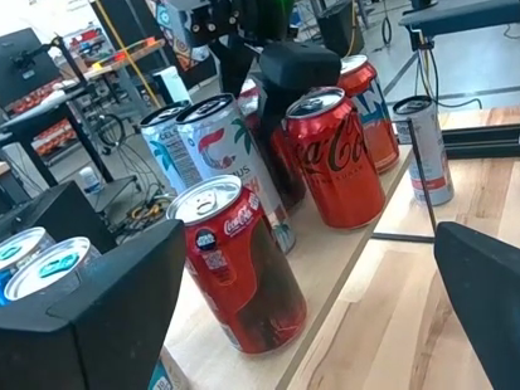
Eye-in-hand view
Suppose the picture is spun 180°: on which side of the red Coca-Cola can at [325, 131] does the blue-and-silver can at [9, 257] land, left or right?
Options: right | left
right
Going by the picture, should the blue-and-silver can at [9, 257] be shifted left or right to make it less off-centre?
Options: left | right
right
